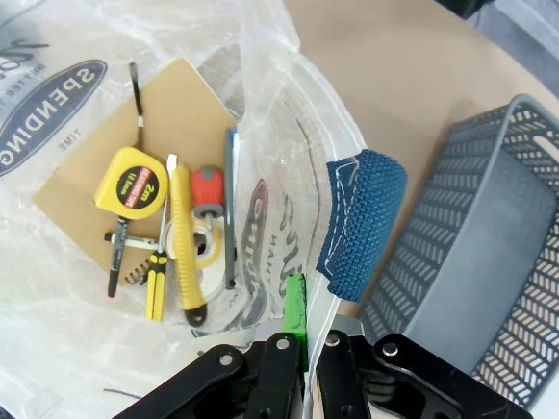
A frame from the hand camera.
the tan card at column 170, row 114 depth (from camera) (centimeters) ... 21.7
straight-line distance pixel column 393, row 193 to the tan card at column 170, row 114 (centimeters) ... 16.3
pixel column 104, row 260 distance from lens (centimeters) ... 24.0
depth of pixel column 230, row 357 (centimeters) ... 9.7
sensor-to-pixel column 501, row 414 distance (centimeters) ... 6.1
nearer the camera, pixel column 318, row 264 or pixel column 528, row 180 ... pixel column 318, row 264
